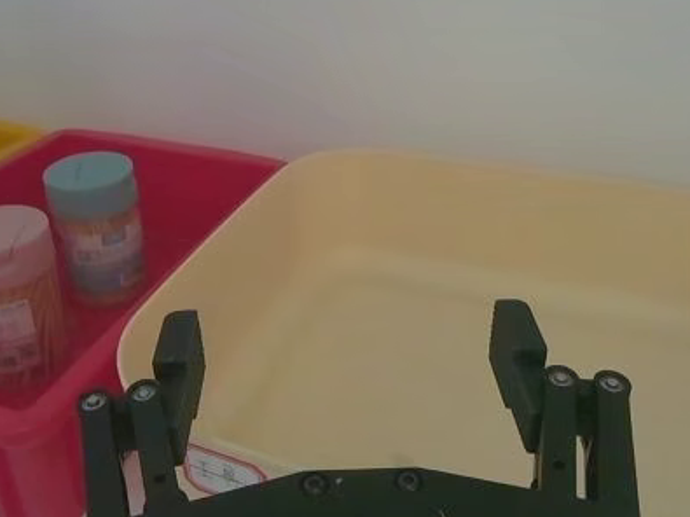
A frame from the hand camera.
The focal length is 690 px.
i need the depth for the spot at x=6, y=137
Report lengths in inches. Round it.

18 in

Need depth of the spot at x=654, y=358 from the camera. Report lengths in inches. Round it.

14 in

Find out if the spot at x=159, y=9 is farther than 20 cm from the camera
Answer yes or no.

yes

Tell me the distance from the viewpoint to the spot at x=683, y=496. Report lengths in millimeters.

298 mm

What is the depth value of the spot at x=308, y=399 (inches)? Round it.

14 in

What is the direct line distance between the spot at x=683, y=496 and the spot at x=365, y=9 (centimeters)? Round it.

29 cm

